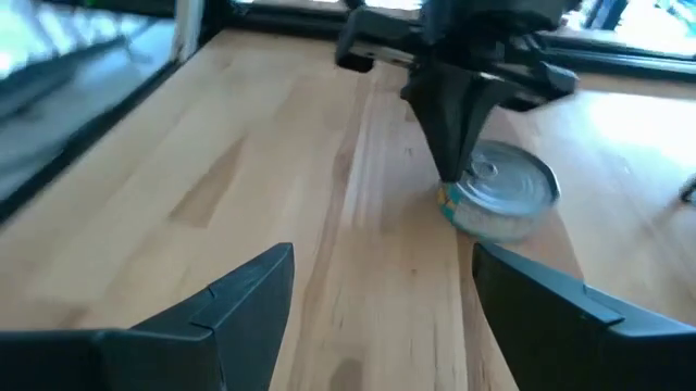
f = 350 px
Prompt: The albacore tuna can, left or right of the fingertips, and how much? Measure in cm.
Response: 9.0 to the right

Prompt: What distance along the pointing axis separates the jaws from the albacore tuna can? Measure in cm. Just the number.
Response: 13.7

